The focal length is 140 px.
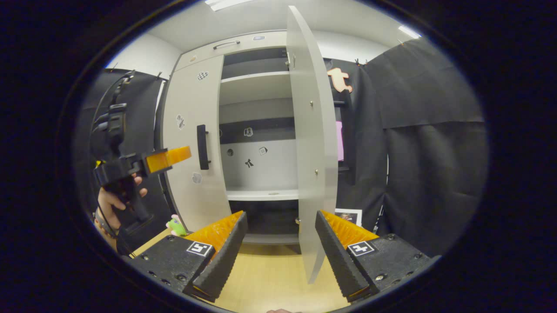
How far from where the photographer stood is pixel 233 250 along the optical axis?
8.5cm

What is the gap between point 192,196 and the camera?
42.4 centimetres

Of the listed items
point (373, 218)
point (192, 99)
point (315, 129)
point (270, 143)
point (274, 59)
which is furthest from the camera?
point (373, 218)

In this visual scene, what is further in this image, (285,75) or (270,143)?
(270,143)

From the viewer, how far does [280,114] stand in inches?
25.33

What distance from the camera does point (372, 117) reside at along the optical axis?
0.856 meters

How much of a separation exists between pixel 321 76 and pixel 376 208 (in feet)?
4.408

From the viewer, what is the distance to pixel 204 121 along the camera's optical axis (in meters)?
0.375

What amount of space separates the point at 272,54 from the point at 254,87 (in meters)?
0.191

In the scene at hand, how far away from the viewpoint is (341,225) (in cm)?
10.4

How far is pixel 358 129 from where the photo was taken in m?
0.877

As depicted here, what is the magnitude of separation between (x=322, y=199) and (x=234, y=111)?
0.660m

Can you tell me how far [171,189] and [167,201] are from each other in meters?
0.791

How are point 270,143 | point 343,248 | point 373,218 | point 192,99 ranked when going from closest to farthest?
point 343,248, point 192,99, point 270,143, point 373,218

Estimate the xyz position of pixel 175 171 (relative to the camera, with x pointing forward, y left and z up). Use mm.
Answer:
(406, 379, -48)

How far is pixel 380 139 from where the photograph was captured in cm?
86.9

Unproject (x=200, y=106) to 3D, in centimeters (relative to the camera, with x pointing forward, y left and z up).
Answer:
(36.7, 25.4, 19.5)

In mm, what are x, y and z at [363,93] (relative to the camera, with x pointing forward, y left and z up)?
(842, -658, 592)

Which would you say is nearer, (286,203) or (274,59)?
(274,59)

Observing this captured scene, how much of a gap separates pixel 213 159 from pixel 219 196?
0.461 feet

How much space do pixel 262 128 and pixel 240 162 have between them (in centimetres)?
22.2

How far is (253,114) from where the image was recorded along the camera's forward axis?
64.8cm

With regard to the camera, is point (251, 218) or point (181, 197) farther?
point (251, 218)
